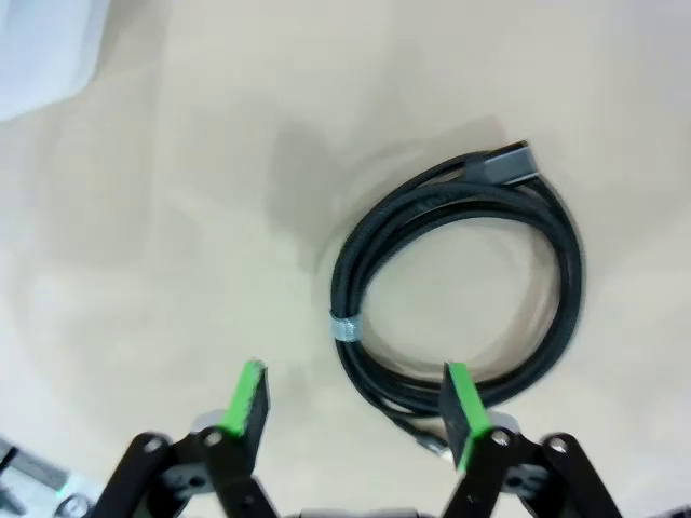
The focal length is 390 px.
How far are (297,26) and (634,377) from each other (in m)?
0.303

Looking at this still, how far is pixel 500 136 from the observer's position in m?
0.164

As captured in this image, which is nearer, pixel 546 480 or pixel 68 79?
pixel 546 480

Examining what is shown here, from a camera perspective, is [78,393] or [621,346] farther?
[78,393]

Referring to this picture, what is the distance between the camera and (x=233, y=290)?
0.697 ft

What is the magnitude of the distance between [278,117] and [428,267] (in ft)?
0.341

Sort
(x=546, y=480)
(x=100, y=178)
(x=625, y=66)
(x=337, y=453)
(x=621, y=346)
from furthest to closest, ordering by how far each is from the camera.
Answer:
(x=337, y=453) → (x=621, y=346) → (x=100, y=178) → (x=625, y=66) → (x=546, y=480)

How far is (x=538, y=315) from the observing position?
206 millimetres

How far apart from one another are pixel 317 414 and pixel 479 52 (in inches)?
9.17

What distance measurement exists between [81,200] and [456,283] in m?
0.220

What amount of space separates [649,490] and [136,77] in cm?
58.2

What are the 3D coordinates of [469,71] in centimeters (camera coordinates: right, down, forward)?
(5.3, -8.8, 15.2)

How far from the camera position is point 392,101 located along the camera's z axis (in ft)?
0.530

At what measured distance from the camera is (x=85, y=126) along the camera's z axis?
0.172 metres

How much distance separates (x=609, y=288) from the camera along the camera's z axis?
0.195 m

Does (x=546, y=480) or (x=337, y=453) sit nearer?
(x=546, y=480)

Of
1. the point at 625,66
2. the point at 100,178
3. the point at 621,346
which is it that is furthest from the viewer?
the point at 621,346

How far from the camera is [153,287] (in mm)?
216

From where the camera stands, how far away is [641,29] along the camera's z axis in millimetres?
127

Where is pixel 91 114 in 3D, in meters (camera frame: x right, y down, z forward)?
(-0.139, -0.085, 0.169)

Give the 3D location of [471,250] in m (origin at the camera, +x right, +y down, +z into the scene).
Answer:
(0.062, -0.010, 0.192)

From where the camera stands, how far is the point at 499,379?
0.708ft

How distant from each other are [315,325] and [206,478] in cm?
13.1
